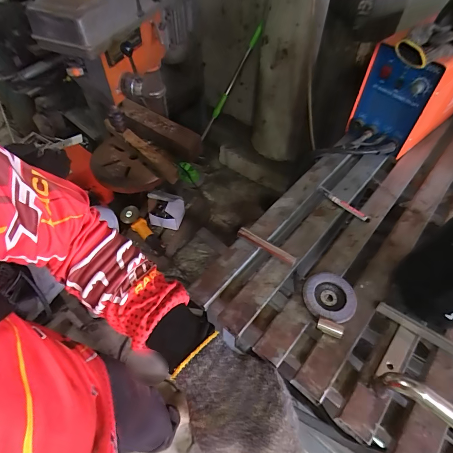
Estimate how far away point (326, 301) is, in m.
0.537
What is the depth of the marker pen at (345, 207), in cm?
67.1
